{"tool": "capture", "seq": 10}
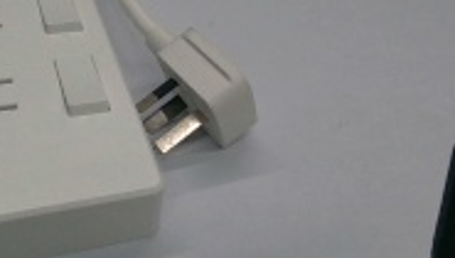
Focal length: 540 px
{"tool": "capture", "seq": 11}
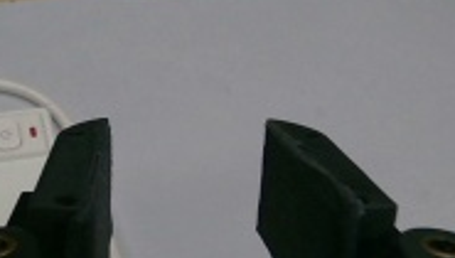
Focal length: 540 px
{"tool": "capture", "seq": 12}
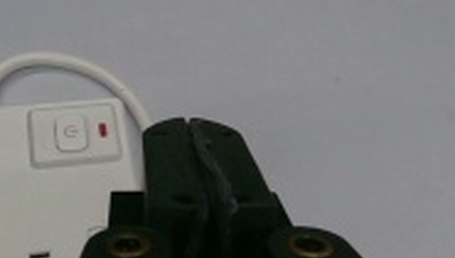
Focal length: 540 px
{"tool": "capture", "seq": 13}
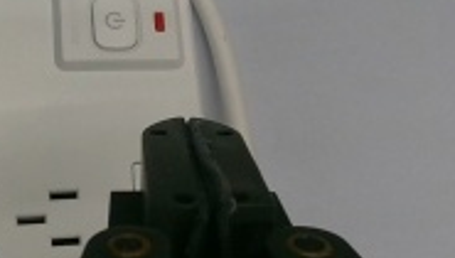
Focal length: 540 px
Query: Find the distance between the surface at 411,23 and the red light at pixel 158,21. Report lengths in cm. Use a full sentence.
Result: The 3D distance between the surface at 411,23 and the red light at pixel 158,21 comes to 11.1 cm.
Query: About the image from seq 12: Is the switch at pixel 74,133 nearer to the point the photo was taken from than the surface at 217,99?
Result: yes
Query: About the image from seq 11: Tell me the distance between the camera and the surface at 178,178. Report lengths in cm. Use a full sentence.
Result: The picture puts the surface at 178,178 at a depth of 30.9 cm.
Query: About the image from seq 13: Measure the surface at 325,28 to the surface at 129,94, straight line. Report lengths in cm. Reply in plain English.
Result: Straight-line distance, the surface at 325,28 to the surface at 129,94: 9.1 cm.
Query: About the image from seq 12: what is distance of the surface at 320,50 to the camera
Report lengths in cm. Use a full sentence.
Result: From the lens, the surface at 320,50 is about 31.4 cm away.
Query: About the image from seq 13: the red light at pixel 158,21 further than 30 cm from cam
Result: no
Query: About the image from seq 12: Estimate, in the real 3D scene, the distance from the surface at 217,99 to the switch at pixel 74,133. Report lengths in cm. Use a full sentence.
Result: The actual distance between the surface at 217,99 and the switch at pixel 74,133 is close to 8.5 cm.
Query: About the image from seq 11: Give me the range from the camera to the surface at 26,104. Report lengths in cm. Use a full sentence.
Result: From the lens, the surface at 26,104 is about 31.1 cm away.
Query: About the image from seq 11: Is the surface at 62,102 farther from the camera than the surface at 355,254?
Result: yes
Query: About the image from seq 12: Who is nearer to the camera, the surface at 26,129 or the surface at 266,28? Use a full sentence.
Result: Depth-wise, of the surface at 26,129 and the surface at 266,28, the nearer is the surface at 26,129.
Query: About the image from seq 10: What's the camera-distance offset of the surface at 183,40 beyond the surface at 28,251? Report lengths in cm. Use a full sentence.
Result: Depth-wise, the surface at 183,40 exceeds the surface at 28,251 by 3.8 cm.
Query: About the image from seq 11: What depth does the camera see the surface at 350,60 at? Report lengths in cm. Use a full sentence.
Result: The surface at 350,60 has a depth from the camera of 41.4 cm.
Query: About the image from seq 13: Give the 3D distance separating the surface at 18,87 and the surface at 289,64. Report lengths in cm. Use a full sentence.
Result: The distance of the surface at 18,87 from the surface at 289,64 is about 10.0 cm.
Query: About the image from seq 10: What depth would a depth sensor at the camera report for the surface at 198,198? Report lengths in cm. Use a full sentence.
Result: The surface at 198,198 sits 18.7 cm from the camera.
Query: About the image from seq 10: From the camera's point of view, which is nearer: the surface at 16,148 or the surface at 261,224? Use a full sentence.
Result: Comparing the surface at 16,148 and the surface at 261,224, the smaller distance from the camera belongs to the surface at 16,148.
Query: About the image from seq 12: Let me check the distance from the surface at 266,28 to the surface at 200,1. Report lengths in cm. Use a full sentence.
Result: Between the surface at 266,28 and the surface at 200,1, the distance is 4.1 cm.
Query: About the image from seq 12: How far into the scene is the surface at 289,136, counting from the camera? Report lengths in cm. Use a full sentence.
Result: The surface at 289,136 sits 27.9 cm from the camera.
